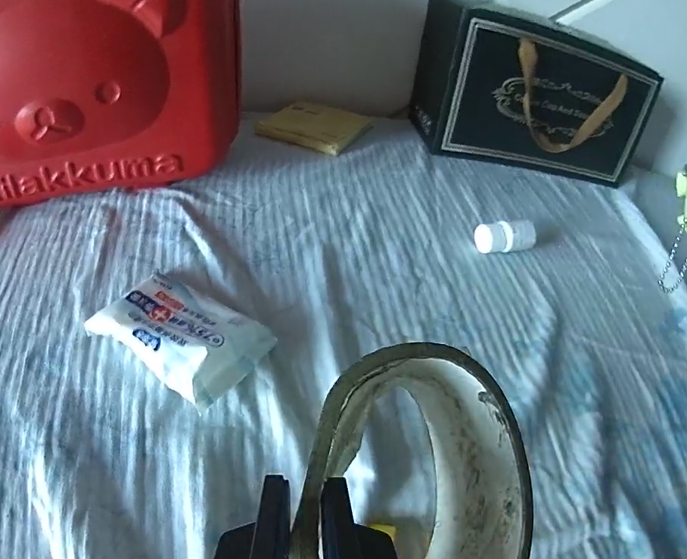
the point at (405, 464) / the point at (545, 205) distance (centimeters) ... 35.8
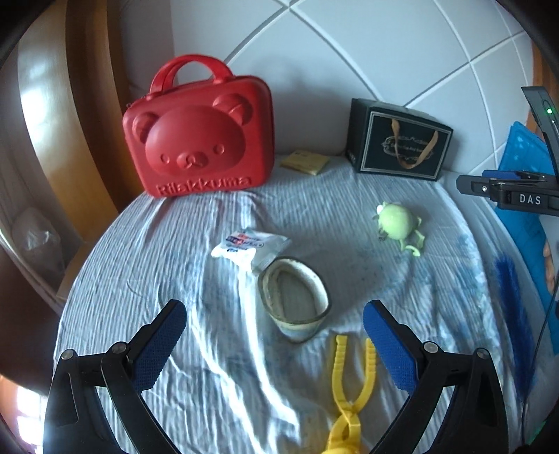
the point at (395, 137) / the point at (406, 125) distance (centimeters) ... 5.1
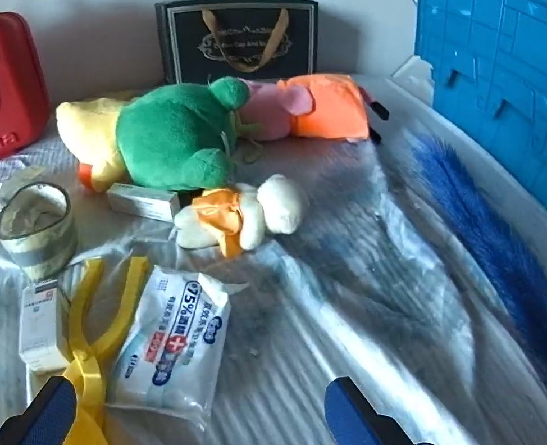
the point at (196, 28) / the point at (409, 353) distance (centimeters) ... 55.6
